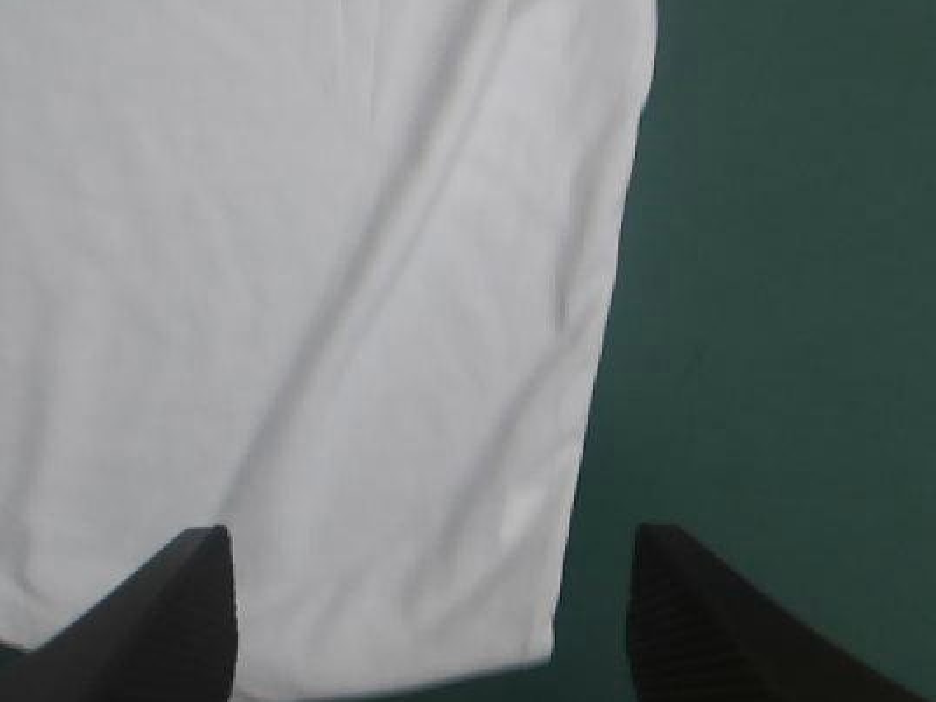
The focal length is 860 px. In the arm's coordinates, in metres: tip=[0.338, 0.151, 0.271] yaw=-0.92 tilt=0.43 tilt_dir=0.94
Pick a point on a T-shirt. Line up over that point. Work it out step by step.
T-shirt: pixel (245, 256)
Spot straight below the gripper: (486, 478)
Offset right in the image: about -0.091 m
Offset up in the image: about 0.079 m
Image right, in the arm's axes = (cos(yaw), sin(yaw)) = (cos(-0.92), sin(-0.92)) = (0.606, -0.796)
Image up, in the arm's axes = (-sin(yaw), cos(yaw)) = (0.796, 0.606)
Move = offset right * image right + offset up * image up = -0.091 * (0.606, -0.796) + 0.079 * (0.796, 0.606) = (0.008, 0.120) m
New position = tip + move = (0.338, 0.151) + (0.008, 0.120) = (0.346, 0.271) m
Distance to move = sqrt(0.008^2 + 0.120^2) = 0.120 m
Lined up before the move (within 0.02 m)? 0.120 >= 0.02, so no
